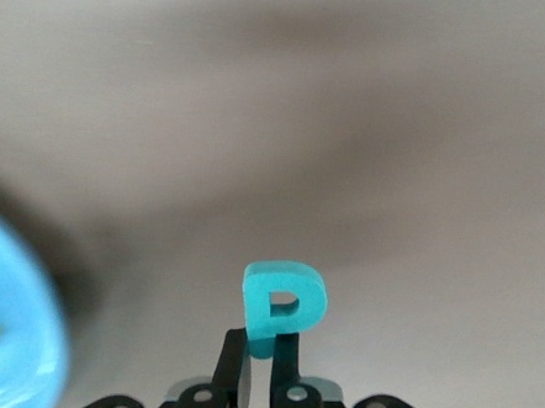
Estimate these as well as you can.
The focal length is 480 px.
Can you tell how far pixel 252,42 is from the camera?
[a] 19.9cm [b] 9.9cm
[a]
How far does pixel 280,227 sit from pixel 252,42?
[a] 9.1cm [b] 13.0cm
[a]
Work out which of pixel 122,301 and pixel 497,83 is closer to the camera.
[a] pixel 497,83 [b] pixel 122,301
[a]
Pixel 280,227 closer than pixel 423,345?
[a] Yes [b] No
[a]
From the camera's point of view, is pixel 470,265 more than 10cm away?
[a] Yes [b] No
[a]
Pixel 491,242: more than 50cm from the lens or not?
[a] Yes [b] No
[b]
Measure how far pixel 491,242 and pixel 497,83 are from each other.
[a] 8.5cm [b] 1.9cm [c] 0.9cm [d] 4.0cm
[a]
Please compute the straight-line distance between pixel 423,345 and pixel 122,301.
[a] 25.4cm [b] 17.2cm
[b]
